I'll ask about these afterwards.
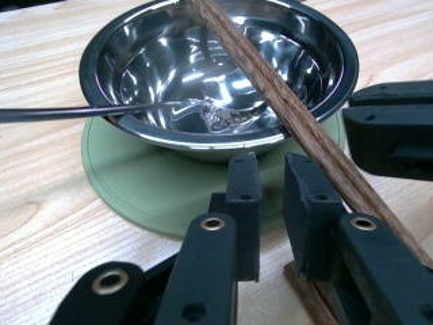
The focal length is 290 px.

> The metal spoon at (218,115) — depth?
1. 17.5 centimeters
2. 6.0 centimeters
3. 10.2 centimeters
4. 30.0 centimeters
1
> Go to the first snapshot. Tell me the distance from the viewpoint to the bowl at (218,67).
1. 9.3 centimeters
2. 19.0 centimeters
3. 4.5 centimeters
2
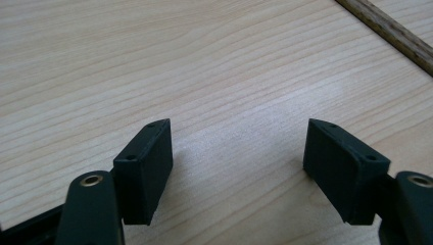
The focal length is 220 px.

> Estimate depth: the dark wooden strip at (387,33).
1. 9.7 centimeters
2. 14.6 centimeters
2
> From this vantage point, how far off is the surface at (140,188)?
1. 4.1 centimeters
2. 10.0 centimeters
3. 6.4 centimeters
3
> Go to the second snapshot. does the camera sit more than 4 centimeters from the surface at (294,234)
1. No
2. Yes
2
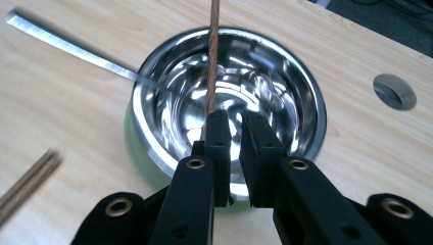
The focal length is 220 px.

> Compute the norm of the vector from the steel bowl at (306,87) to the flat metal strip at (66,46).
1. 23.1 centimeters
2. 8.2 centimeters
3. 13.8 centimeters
1
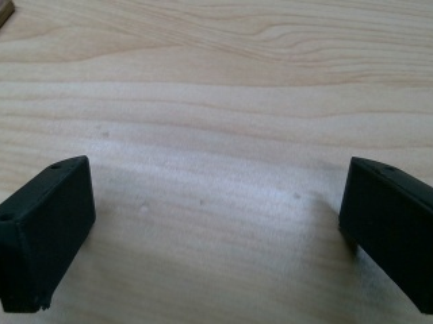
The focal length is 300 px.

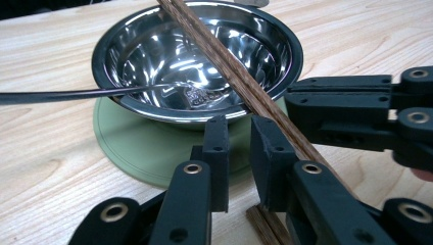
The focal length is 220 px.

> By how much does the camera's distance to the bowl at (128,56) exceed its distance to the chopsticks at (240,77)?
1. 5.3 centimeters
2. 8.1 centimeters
1
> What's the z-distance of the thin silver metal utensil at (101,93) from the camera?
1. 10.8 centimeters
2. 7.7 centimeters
1
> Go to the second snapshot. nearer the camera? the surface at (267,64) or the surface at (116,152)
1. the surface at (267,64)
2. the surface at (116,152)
2
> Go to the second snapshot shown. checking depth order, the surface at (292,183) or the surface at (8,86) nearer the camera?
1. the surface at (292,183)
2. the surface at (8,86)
1
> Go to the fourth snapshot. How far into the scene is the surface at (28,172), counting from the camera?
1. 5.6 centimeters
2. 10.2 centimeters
2
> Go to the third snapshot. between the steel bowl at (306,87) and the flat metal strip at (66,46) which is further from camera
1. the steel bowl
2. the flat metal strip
2
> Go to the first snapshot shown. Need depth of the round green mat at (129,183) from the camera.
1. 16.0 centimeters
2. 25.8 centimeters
1
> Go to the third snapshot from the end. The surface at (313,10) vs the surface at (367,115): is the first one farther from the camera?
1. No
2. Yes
2
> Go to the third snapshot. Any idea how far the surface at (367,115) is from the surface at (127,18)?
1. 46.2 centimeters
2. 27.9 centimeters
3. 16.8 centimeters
2
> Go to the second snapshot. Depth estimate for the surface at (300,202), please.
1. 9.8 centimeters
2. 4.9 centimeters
1
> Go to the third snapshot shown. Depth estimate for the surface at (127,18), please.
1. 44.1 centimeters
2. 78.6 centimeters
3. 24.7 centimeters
3
